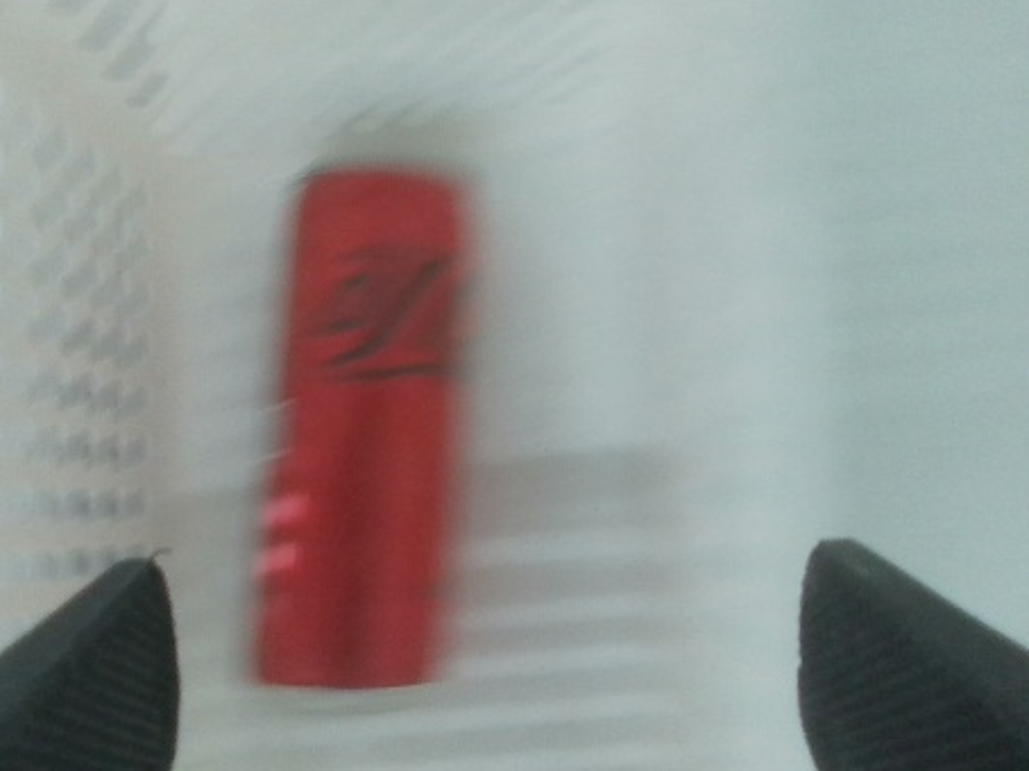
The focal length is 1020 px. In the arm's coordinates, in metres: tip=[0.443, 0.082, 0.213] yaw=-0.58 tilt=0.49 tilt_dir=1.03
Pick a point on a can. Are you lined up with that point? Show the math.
Can: at (370, 418)
Where the gripper would land: (491, 549)
Offset right in the picture ~ -0.028 m
Offset up in the picture ~ 0.035 m
Picture right, in the arm's axes = (cos(yaw), sin(yaw)) = (cos(-0.58), sin(-0.58)) = (0.836, -0.548)
Picture up, in the arm's axes = (-sin(yaw), cos(yaw)) = (0.548, 0.836)
Move = offset right * picture right + offset up * picture up = -0.028 * (0.836, -0.548) + 0.035 * (0.548, 0.836) = (-0.004, 0.045) m
Target = tip + move = (0.443, 0.082) + (-0.004, 0.045) = (0.439, 0.127) m
Distance to move = sqrt((-0.004)**2 + 0.045**2) = 0.045 m
Lined up (within 0.02 m)? 0.045 >= 0.02, so no
